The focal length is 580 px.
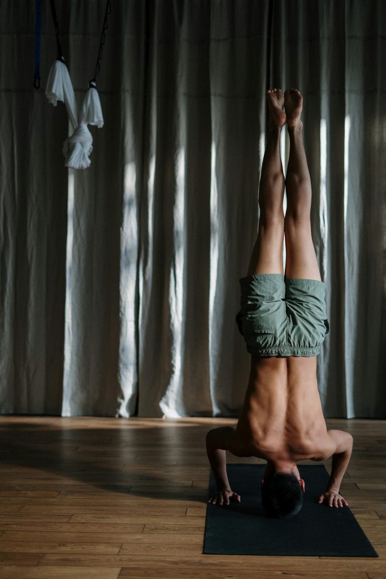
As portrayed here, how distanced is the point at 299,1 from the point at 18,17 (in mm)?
2018

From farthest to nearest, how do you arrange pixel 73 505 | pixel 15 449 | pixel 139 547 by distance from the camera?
pixel 15 449, pixel 73 505, pixel 139 547

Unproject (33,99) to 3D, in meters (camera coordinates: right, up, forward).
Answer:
(-1.17, 1.39, 4.20)

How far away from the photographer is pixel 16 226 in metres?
4.18

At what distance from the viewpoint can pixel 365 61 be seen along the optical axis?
4.09 m

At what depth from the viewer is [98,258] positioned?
4.15m

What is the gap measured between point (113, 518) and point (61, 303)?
86.4 inches

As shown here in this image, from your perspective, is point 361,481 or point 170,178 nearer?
point 361,481

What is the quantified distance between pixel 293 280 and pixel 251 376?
423 mm

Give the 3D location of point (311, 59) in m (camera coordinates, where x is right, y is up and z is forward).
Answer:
(0.84, 1.64, 4.09)

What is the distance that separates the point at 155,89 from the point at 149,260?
1.21m

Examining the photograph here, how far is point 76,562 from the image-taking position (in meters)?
1.85

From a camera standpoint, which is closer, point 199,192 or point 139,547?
point 139,547

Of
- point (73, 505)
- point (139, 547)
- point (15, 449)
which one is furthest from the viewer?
point (15, 449)

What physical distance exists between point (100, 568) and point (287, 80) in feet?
11.2

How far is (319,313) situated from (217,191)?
2.00m

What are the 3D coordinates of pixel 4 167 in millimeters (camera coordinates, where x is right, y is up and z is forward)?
(-1369, 888, 4172)

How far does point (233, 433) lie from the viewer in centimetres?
229

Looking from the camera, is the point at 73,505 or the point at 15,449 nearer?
the point at 73,505

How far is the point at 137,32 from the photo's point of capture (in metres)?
4.14

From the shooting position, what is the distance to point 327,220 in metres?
4.02

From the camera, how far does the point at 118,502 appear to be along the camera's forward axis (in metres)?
2.39

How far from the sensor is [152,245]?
13.5 feet
